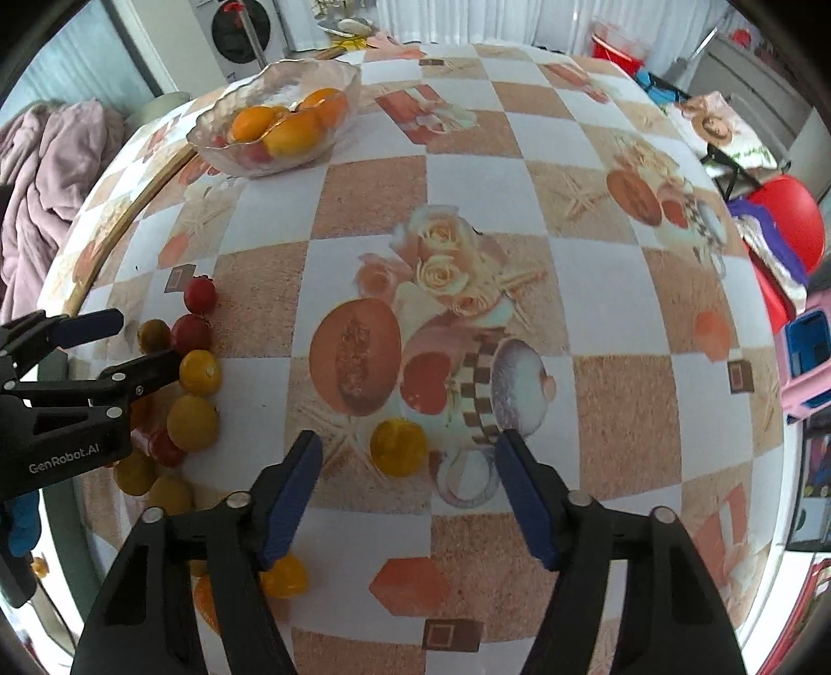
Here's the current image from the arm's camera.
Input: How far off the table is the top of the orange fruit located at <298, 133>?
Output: It reaches 4 centimetres.
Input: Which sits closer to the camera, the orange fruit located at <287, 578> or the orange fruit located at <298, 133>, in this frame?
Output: The orange fruit located at <287, 578> is nearer the lens.
